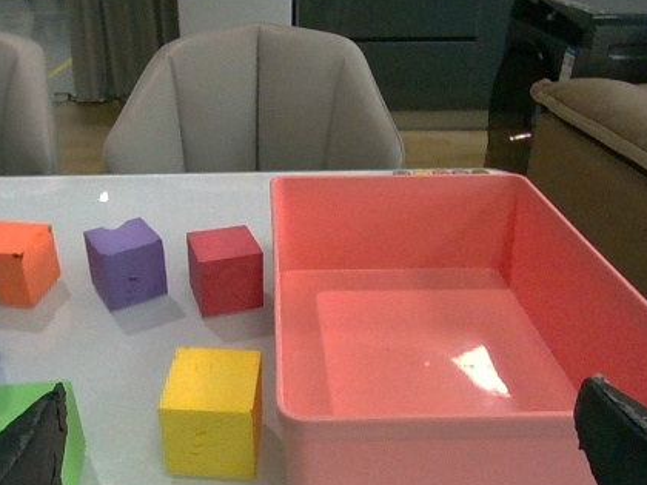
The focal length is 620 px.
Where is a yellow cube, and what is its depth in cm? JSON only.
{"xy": [211, 413], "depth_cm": 37.8}
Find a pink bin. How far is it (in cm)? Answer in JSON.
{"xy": [430, 470], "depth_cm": 33.3}
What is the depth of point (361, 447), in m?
0.322
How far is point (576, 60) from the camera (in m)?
1.765
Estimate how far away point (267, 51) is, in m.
1.039
